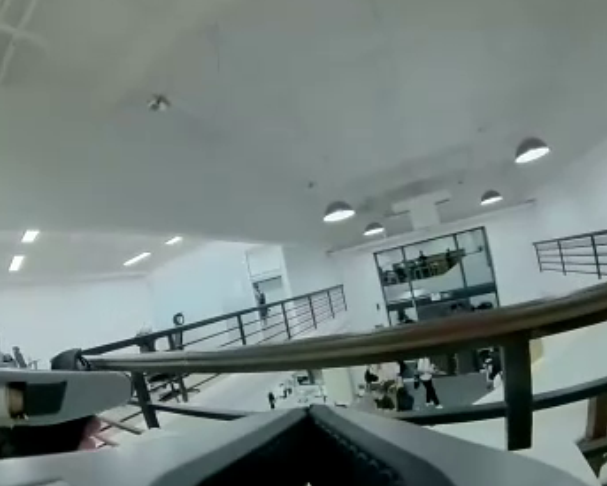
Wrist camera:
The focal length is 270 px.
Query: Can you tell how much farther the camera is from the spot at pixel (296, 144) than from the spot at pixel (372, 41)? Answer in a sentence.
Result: The additional distance from the camera to the spot at pixel (296, 144), beyond the spot at pixel (372, 41), is 1.67 m.
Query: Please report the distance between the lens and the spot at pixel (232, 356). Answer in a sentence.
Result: By my estimate, the spot at pixel (232, 356) is 0.76 m from the camera.
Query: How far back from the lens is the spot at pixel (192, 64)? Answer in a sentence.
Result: The spot at pixel (192, 64) sits 2.45 m from the camera.
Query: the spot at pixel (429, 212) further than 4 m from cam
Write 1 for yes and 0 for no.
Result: 1
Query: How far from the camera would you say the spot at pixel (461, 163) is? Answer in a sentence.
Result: The distance from the camera to the spot at pixel (461, 163) is 5.56 m.
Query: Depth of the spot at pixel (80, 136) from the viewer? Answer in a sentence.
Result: The range from the camera to the spot at pixel (80, 136) is 2.36 m.
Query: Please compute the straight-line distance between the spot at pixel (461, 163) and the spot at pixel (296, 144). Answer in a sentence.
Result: The Euclidean distance from the spot at pixel (461, 163) to the spot at pixel (296, 144) measures 3.89 m.
